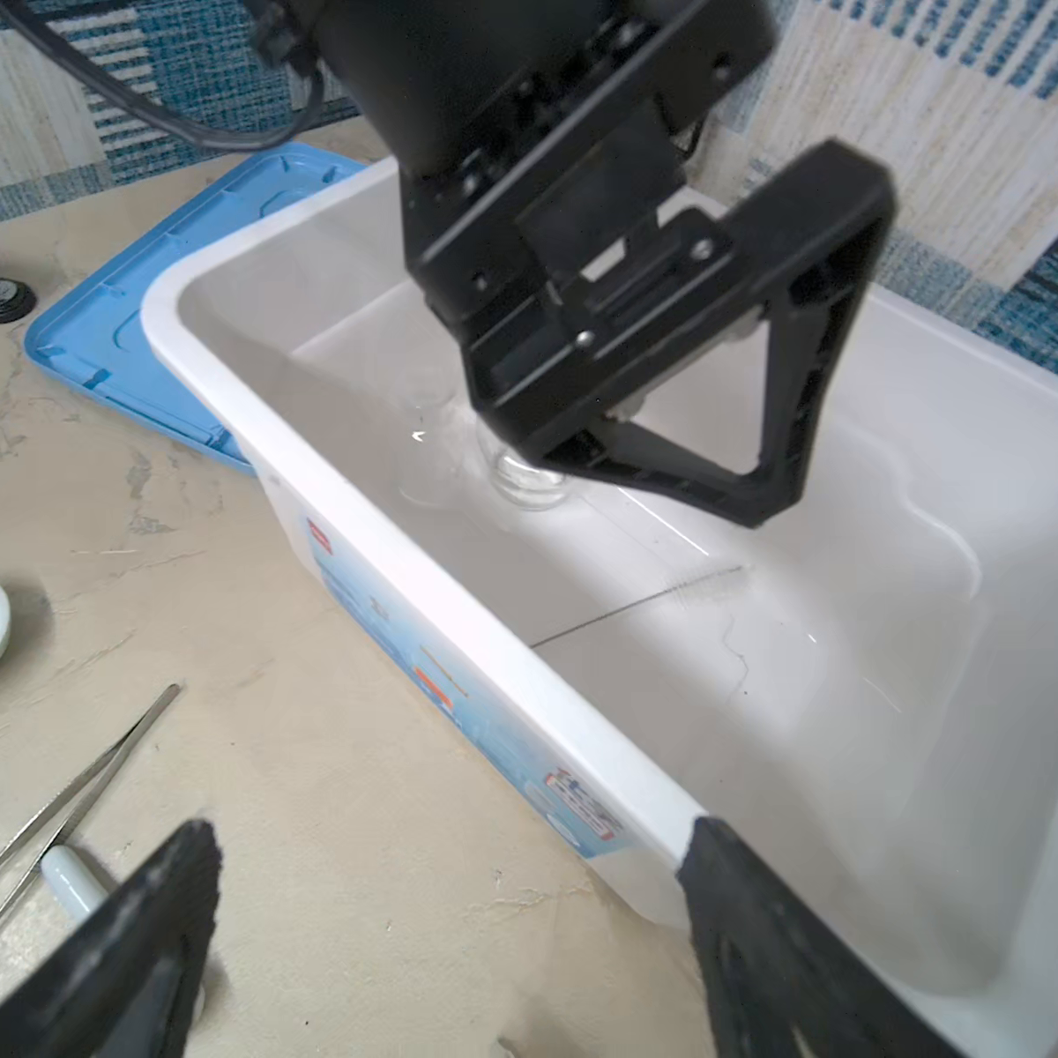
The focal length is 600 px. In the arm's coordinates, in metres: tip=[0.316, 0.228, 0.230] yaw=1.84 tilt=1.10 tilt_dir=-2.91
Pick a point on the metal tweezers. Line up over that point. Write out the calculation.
Metal tweezers: pixel (112, 758)
Going straight down, the gripper lands at: (414, 941)
Error right in the image: about -0.154 m
Error up in the image: about 0.074 m
Image right, in the arm's axes = (cos(yaw), sin(yaw)) = (cos(1.84), sin(1.84)) = (-0.266, 0.964)
Image up, in the arm's axes = (-sin(yaw), cos(yaw)) = (-0.964, -0.266)
Move = error right * image right + error up * image up = -0.154 * (-0.266, 0.964) + 0.074 * (-0.964, -0.266) = (-0.030, -0.168) m
Goal = tip + move = (0.316, 0.228) + (-0.030, -0.168) = (0.286, 0.060) m
Length of the move = sqrt((-0.030)^2 + (-0.168)^2) = 0.171 m
Lined up already (within 0.02 m)? 0.171 >= 0.02, so no
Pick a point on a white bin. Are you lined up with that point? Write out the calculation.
White bin: pixel (947, 563)
Going straight down, the gripper lands at: (414, 941)
Error right in the image: about 0.240 m
Error up in the image: about 0.130 m
Image right, in the arm's axes = (cos(yaw), sin(yaw)) = (cos(1.84), sin(1.84)) = (-0.266, 0.964)
Image up, in the arm's axes = (-sin(yaw), cos(yaw)) = (-0.964, -0.266)
Move = error right * image right + error up * image up = 0.240 * (-0.266, 0.964) + 0.130 * (-0.964, -0.266) = (-0.189, 0.197) m
Goal = tip + move = (0.316, 0.228) + (-0.189, 0.197) = (0.127, 0.425) m
Length of the move = sqrt((-0.189)^2 + 0.197^2) = 0.273 m
Lined up (within 0.02 m)? 0.273 >= 0.02, so no
